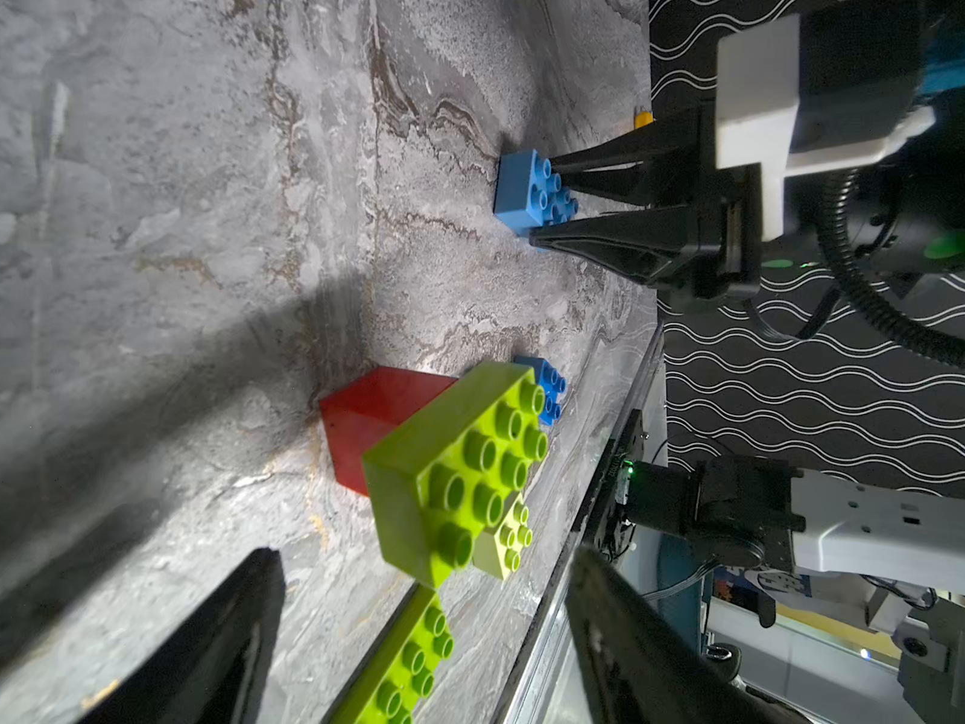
the longer lime green brick located at (445, 469) in-plane TCP correction (m; positive means left and down) = (-0.004, -0.017)
the longer lime green brick located at (445, 469) observed depth (m) = 0.099
